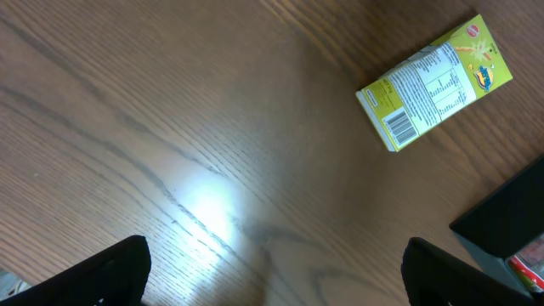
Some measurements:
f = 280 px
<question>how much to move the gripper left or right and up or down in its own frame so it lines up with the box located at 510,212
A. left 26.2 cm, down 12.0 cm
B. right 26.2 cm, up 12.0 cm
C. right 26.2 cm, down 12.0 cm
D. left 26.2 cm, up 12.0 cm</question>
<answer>C</answer>
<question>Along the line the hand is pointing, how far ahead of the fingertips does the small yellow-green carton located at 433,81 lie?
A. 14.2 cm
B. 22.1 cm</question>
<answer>B</answer>
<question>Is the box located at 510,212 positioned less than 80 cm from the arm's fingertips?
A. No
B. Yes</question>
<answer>B</answer>
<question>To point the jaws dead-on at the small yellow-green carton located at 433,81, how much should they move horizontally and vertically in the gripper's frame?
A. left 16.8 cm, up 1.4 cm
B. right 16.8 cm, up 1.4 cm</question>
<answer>B</answer>
